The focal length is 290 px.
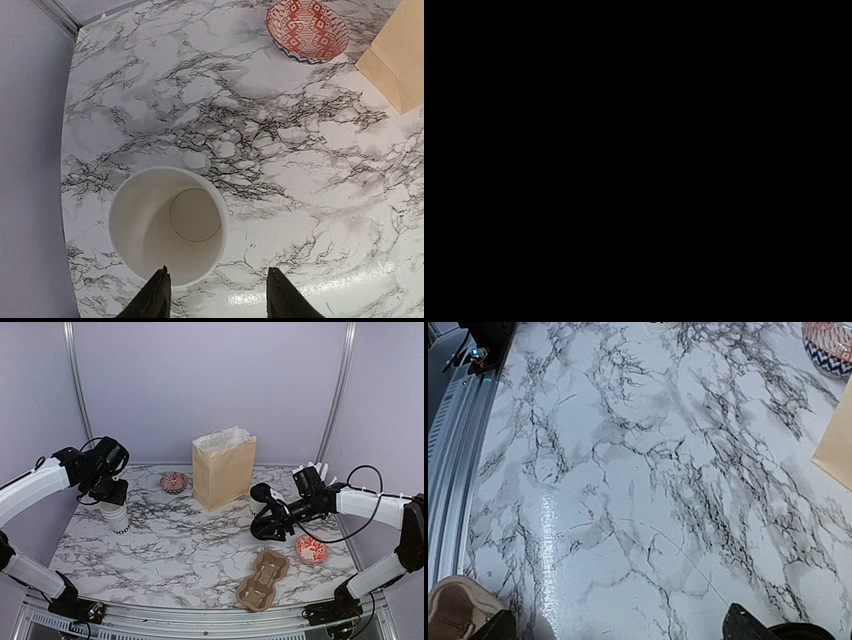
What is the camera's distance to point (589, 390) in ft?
1.24

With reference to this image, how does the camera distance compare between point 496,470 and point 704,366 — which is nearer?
point 496,470

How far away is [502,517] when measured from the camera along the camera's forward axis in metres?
0.29

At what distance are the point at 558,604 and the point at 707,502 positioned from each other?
165mm

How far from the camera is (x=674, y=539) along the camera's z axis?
0.26 metres

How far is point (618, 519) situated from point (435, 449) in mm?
311

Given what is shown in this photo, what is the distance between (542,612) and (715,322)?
1.605ft

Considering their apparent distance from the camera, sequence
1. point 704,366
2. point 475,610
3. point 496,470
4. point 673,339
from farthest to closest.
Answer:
point 673,339 → point 704,366 → point 496,470 → point 475,610

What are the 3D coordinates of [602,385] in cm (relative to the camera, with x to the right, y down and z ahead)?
(-4.9, -12.9, 37.8)

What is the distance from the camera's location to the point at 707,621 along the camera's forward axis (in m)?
0.21

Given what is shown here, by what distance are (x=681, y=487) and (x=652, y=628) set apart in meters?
0.13

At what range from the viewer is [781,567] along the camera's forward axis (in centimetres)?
23.0

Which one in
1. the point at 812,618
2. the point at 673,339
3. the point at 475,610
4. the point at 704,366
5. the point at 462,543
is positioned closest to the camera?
the point at 812,618

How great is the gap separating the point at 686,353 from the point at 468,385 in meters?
0.38

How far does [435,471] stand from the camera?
1.117 ft

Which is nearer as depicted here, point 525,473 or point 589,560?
point 589,560

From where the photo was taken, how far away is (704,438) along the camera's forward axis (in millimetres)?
311

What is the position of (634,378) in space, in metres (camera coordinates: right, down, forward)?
(-0.006, -0.137, 0.378)

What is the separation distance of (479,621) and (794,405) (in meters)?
0.42

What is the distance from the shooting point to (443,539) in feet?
0.93

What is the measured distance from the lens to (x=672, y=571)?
0.24m

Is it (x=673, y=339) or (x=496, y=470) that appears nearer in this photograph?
(x=496, y=470)

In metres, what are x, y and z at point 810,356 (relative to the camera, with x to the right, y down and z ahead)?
(0.235, -0.166, 0.329)
